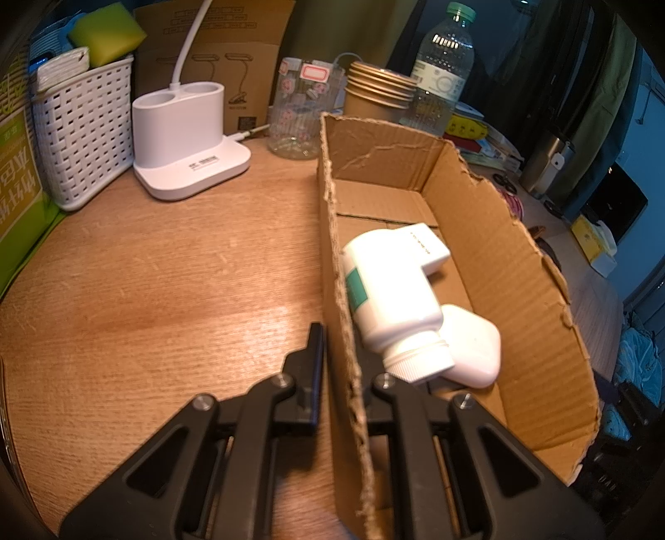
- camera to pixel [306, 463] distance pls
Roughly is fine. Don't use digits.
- Nine centimetres
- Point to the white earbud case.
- [473, 344]
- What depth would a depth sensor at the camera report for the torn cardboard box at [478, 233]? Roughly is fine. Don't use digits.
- Seventeen centimetres
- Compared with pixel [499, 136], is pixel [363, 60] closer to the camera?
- Yep
